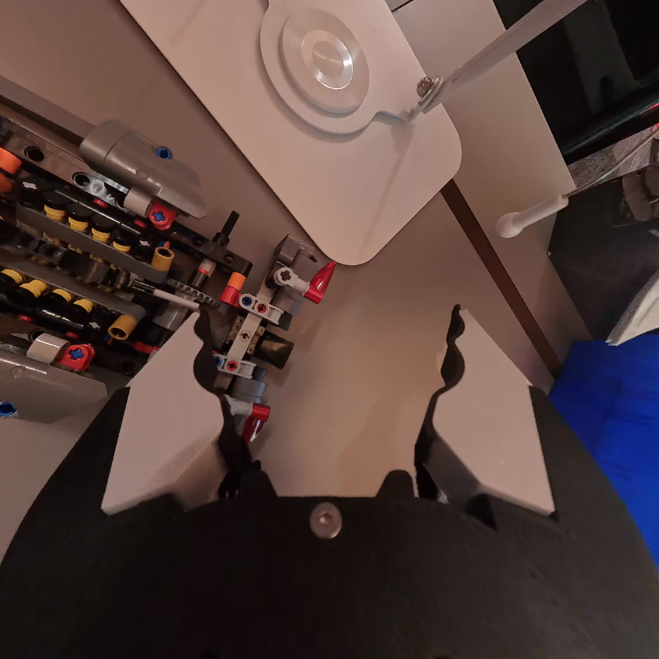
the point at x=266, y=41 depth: 17cm
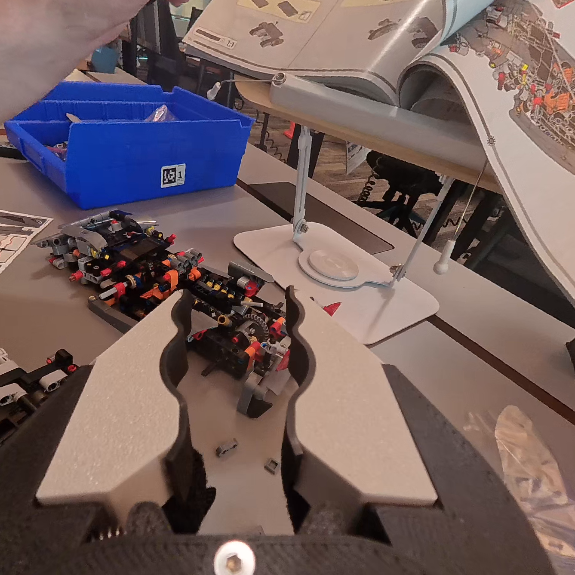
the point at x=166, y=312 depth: 11cm
